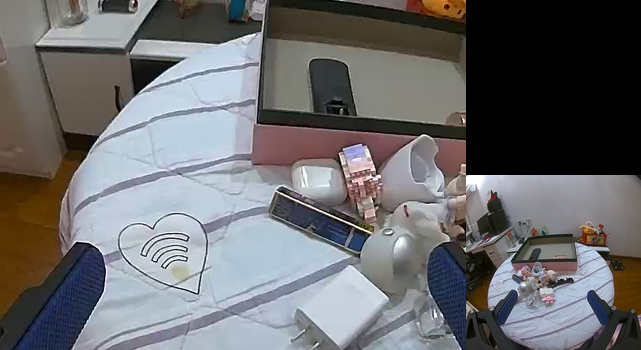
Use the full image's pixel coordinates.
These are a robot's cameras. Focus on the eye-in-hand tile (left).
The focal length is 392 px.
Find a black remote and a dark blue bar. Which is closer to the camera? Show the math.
Black remote: at (332, 87), depth: about 40.2 cm
Dark blue bar: at (321, 220), depth: about 28.2 cm
Comparison: 28.2 < 40.2
Answer: dark blue bar
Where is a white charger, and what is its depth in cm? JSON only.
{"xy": [341, 310], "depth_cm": 22.4}
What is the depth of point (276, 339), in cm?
22.3
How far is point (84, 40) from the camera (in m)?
1.00
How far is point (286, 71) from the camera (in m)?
0.44
